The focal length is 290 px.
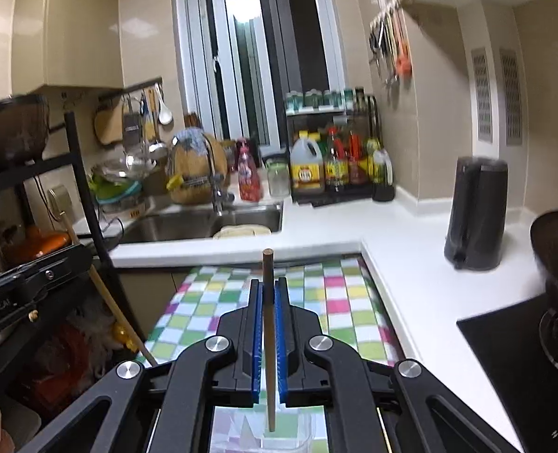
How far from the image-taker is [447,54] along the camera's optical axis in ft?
2.20

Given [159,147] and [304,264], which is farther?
[159,147]

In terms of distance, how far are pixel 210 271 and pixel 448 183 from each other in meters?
0.81

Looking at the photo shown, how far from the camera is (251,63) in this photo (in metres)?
1.24

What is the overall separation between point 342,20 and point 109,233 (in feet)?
4.62

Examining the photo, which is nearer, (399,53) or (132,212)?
(399,53)

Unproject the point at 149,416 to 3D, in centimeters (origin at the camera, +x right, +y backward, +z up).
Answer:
(-3.5, -6.1, -5.3)

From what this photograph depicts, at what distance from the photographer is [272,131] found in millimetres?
1352

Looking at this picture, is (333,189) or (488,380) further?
(333,189)

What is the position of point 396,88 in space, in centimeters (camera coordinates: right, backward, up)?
(42.0, -86.6, 48.0)

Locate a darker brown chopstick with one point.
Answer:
(268, 342)

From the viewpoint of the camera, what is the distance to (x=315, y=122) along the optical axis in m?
1.13

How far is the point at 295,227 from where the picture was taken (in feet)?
3.07

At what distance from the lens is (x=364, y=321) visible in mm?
547

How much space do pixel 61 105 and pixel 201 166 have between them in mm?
757

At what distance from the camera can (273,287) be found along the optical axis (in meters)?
0.12

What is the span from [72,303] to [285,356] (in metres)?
0.83

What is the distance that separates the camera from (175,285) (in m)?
0.89
